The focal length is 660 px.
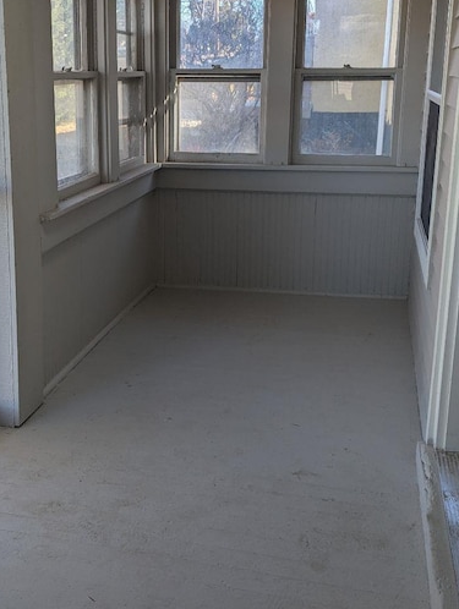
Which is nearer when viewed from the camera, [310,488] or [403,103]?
[310,488]

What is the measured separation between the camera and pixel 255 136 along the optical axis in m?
4.55

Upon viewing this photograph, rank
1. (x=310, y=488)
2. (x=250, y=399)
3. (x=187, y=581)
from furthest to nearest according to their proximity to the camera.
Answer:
(x=250, y=399)
(x=310, y=488)
(x=187, y=581)

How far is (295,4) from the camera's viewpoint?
4.17 meters

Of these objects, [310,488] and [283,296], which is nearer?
[310,488]

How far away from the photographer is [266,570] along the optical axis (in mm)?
2190

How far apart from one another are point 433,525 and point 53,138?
225 cm

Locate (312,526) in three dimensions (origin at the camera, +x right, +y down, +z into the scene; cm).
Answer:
(28, 76, 241)

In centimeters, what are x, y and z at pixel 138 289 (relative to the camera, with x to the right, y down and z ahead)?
(-64, -11, 460)

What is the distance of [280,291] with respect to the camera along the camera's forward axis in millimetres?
4815

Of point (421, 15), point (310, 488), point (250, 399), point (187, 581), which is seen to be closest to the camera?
point (187, 581)

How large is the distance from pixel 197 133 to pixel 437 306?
248cm

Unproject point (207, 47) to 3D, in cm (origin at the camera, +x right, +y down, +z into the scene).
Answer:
(-15, -180, 441)

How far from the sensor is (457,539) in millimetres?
2258

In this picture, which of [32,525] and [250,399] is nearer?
[32,525]

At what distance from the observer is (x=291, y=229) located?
4670 mm

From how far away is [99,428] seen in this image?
2967 mm

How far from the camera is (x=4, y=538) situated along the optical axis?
7.44ft

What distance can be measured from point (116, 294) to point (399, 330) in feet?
5.84

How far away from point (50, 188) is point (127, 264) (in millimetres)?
1342

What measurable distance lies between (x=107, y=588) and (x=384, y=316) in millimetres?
2817

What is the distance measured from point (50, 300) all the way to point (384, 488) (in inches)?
68.0

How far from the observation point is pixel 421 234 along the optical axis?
3784 mm
